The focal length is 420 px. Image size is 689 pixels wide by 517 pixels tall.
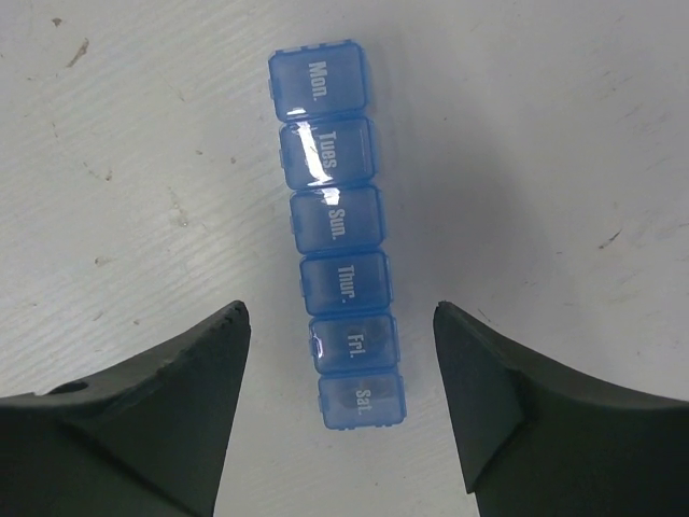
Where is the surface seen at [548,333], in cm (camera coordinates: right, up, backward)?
(10.1, -3.6, -20.7)

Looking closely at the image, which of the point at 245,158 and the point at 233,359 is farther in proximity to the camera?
the point at 245,158

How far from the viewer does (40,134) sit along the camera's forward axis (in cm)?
20.1

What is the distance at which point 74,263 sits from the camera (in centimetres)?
21.2

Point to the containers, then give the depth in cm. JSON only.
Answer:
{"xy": [328, 151], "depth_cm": 17.4}

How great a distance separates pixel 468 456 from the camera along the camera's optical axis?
0.119m

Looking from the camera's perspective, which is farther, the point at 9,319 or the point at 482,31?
the point at 9,319

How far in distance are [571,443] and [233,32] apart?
20.0 cm

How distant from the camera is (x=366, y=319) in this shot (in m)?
0.188

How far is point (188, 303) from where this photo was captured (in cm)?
21.3

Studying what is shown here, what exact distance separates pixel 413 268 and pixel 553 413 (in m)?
0.132

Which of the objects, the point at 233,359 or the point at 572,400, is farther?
the point at 233,359

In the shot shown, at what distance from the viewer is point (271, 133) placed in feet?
0.641

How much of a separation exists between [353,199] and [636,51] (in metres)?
0.140

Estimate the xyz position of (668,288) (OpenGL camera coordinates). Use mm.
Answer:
(155, -13, -200)

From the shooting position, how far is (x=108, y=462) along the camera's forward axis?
0.069 m

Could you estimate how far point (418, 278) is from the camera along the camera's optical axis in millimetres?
205

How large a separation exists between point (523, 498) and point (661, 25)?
20.3 centimetres
